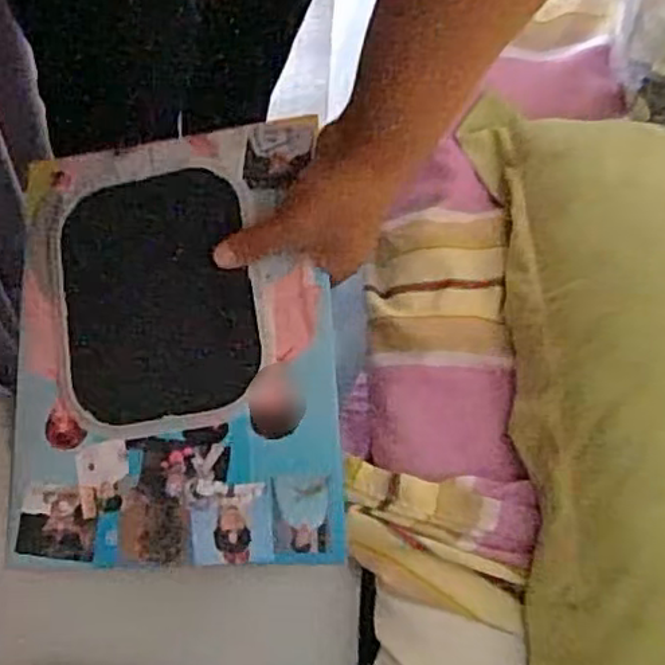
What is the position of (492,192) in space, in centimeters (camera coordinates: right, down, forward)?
(9.7, -8.8, 54.3)

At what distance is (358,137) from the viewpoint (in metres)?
0.41

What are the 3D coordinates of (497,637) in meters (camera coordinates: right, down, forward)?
(0.083, 0.160, 0.442)

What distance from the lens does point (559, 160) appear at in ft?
1.67

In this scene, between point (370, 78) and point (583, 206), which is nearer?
point (370, 78)

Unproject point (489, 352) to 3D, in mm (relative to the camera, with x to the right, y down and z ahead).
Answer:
(89, 13, 502)

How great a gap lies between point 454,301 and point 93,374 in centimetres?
22.8

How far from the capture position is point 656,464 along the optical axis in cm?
42.0

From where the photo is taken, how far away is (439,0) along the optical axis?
1.236 feet

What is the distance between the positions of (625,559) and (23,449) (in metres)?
0.33

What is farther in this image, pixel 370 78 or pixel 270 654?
pixel 270 654

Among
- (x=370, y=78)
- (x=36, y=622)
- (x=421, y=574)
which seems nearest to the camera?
(x=370, y=78)

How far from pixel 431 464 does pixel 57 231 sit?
0.28 m

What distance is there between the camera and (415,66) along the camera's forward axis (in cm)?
39.2

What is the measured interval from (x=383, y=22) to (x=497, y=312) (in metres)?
0.19

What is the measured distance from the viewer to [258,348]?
475 millimetres

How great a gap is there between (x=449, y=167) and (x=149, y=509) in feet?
0.95

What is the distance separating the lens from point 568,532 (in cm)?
42.8

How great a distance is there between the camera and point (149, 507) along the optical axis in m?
0.46

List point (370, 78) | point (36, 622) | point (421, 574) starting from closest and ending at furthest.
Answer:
point (370, 78) < point (421, 574) < point (36, 622)

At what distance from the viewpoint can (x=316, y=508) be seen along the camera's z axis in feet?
1.47

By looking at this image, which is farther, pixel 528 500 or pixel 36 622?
pixel 36 622

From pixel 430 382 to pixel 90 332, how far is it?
0.690ft
